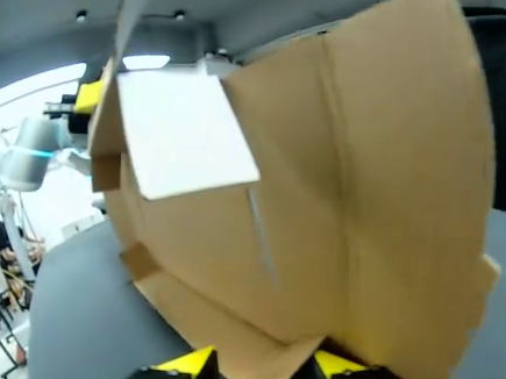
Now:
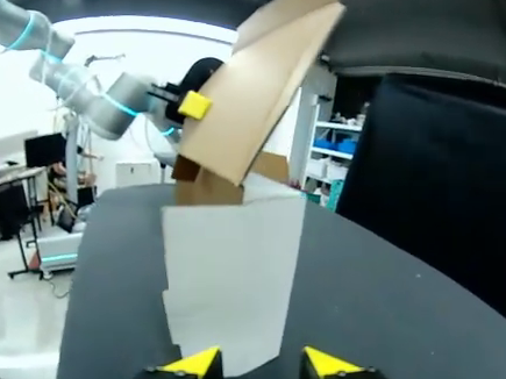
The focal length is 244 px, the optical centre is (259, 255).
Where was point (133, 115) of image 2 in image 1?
[46, 157]
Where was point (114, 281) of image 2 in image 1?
[71, 332]
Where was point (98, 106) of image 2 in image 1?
[10, 162]
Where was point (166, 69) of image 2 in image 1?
hidden
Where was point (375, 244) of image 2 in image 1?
hidden
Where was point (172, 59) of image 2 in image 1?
hidden
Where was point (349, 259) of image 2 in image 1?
hidden
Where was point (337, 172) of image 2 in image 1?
hidden
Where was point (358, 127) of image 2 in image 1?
hidden
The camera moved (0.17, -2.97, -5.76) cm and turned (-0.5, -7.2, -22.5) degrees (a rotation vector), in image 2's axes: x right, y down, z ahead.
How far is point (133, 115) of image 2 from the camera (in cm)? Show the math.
In image 1: (46, 157)
Lens distortion: too large to triangulate
Depth: about 39.5 cm
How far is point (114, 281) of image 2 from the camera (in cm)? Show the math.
In image 1: (71, 332)
Lens distortion: too large to triangulate
Depth: about 25.4 cm
